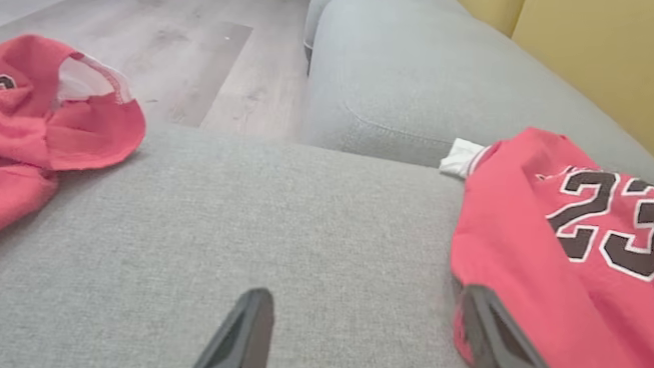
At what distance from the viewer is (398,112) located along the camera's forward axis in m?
0.685

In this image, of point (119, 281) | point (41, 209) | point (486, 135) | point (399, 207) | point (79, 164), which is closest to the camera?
point (119, 281)

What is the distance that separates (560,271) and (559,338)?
0.048 m

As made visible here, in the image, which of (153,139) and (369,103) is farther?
(369,103)

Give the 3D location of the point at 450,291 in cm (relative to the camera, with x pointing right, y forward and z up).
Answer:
(7.3, 28.0, -6.3)

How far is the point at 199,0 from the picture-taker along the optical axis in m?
2.692

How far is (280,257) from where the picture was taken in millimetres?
284

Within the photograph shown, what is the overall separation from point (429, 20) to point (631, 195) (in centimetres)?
104.5

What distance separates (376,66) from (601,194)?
21.44 inches

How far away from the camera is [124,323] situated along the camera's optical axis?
225 millimetres

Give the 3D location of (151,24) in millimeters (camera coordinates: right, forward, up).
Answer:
(-692, 2109, 627)

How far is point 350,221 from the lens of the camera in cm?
33.4

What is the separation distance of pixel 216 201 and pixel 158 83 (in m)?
1.344

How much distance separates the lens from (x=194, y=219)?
1.005ft

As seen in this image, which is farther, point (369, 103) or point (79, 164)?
point (369, 103)

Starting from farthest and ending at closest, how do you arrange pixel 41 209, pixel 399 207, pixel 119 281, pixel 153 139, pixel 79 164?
1. pixel 153 139
2. pixel 399 207
3. pixel 79 164
4. pixel 41 209
5. pixel 119 281

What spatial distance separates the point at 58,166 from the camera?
30.6cm

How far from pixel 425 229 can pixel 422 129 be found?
350 mm

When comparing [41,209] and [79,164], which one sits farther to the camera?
[79,164]

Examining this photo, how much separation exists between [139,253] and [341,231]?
0.122m

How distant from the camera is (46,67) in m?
0.351

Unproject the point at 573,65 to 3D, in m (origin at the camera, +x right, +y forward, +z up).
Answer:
(0.604, 1.204, 0.291)

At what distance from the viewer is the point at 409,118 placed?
2.226 ft
